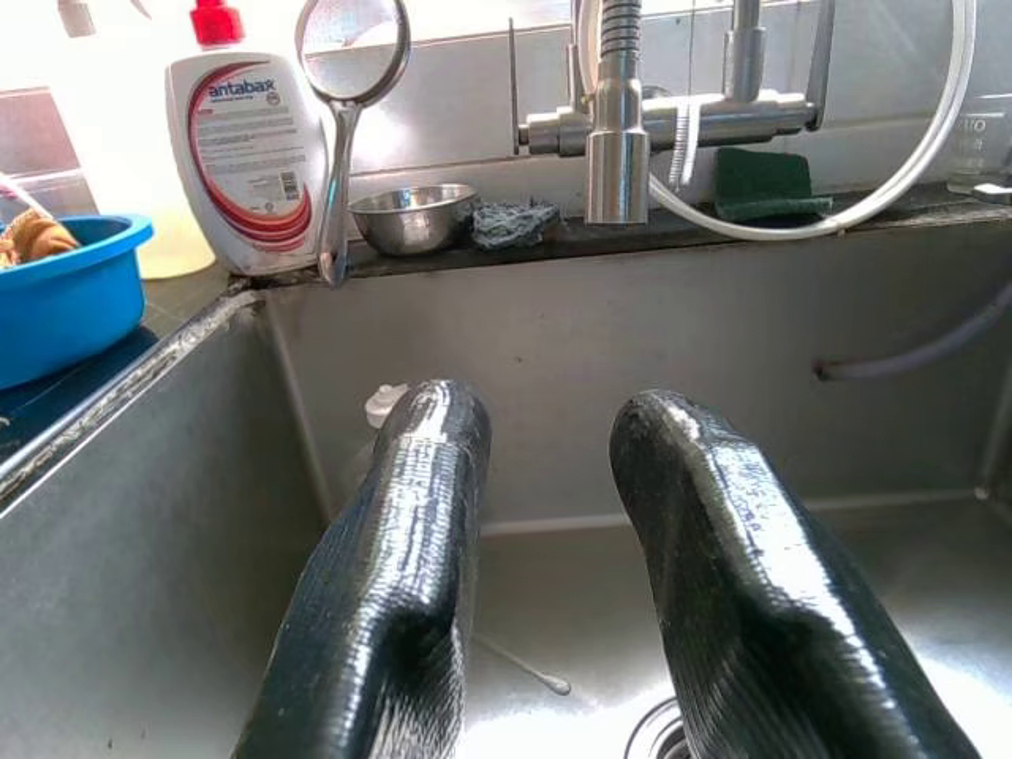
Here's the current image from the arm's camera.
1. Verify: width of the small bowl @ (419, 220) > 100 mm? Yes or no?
No
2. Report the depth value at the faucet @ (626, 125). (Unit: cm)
Approximately 22.4 cm.
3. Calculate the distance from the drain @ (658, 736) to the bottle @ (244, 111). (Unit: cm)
About 44.2 cm apart.
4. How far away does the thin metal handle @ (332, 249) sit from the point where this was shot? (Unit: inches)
16.3 in or so.
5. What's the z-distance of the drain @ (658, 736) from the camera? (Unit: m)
Estimated at 0.364 m.
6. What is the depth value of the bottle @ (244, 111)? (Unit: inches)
I'd say 14.8 in.
